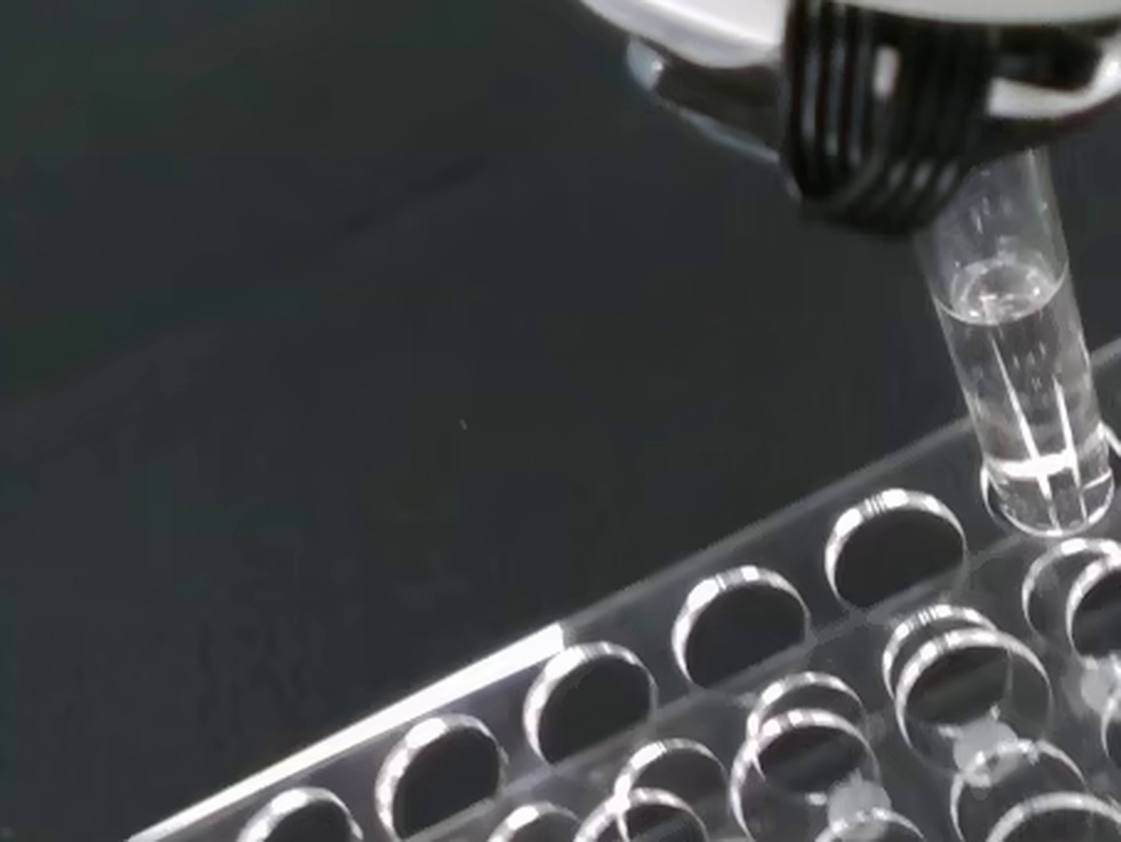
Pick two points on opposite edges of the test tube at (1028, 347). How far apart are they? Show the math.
Real size: about 1.6 cm
Edges: (953, 364), (1081, 337)
Size in pixels = sqrt((1081 - 953)^2 + (364 - 337)^2) = 131 px
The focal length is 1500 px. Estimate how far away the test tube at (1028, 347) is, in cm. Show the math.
Depth = focal length * real size / size in pixels = 1500 * 1.6 / 131 = 18.3 cm
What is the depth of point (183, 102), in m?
0.477
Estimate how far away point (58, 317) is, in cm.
43.5
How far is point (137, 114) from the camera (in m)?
0.483
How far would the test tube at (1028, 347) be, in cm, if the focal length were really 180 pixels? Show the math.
Depth = focal length * real size / size in pixels = 180 * 1.6 / 131 = 2.2 cm
